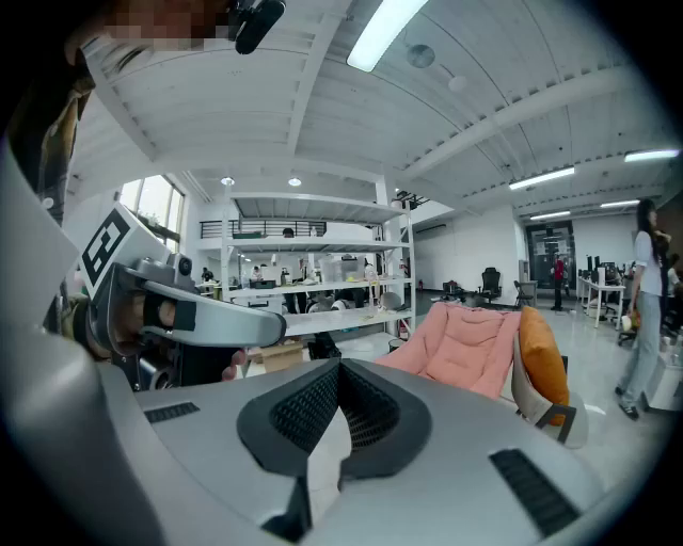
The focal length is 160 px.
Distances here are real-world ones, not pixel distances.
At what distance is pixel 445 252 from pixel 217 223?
840.8cm

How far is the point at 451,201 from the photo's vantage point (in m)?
3.219

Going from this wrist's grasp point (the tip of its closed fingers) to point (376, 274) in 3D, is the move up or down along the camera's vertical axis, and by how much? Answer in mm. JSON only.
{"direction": "up", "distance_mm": 85}

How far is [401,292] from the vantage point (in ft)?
7.573

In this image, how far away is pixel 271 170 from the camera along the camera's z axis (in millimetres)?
3203

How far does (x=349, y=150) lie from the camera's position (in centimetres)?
200.3

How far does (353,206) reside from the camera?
1.637 metres

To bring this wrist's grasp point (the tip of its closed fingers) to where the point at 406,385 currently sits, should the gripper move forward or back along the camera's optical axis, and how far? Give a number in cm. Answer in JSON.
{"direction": "back", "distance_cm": 3.1}

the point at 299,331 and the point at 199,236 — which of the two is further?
the point at 199,236

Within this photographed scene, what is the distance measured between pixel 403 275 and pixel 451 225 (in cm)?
427.4

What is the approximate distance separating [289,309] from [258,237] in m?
1.350

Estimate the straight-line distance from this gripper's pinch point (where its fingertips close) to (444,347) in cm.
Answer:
113.3

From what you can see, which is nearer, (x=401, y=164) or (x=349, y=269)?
(x=349, y=269)

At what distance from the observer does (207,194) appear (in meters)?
4.290

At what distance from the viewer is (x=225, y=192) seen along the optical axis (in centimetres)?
111.6

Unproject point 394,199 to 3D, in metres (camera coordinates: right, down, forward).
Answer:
(0.643, -0.964, 1.835)

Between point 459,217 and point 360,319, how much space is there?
5019 mm

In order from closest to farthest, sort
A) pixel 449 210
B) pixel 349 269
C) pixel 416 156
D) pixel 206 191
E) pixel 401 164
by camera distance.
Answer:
1. pixel 349 269
2. pixel 416 156
3. pixel 401 164
4. pixel 449 210
5. pixel 206 191

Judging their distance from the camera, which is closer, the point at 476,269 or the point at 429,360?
the point at 429,360

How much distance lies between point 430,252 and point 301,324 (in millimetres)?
5484

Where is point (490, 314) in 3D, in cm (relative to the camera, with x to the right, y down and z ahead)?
(88.3, 21.7, 75.2)

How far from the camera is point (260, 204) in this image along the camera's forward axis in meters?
1.400

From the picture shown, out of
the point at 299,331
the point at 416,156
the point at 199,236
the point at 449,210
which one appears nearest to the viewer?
the point at 299,331

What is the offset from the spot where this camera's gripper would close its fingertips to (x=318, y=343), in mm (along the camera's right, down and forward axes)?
(-254, 675, 1585)

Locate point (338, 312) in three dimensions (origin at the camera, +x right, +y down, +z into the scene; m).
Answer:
(-0.044, 0.447, 2.013)

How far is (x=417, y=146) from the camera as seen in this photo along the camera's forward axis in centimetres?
183.3

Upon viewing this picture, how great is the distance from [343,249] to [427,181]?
2.527 m
